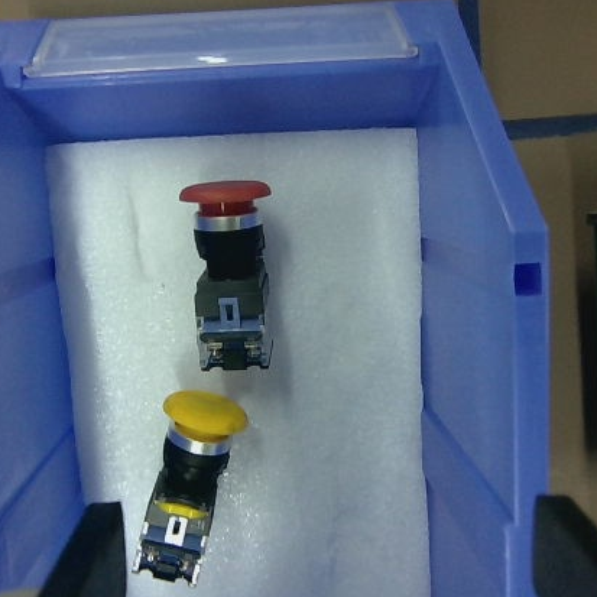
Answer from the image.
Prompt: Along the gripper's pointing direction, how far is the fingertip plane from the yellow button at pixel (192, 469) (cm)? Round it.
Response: 13 centimetres

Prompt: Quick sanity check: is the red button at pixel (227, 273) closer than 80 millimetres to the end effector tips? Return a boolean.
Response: false

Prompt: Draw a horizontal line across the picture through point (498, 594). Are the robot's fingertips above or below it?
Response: above

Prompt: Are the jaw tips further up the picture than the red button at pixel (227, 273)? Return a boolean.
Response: false

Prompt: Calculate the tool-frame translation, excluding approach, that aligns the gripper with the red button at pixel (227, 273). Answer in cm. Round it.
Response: left 3 centimetres, then up 4 centimetres

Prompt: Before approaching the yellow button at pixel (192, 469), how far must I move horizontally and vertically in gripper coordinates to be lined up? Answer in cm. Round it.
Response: left 5 centimetres, then down 4 centimetres

